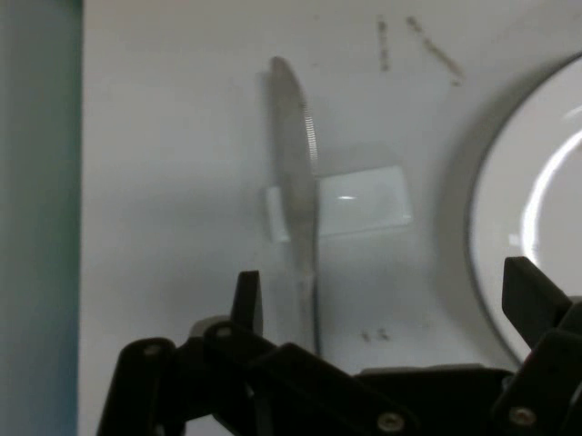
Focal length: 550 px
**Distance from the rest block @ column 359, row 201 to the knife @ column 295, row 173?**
approx 4.2 centimetres

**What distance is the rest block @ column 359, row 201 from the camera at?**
It's 29.4 centimetres away.

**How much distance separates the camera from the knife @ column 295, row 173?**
31.1 centimetres.

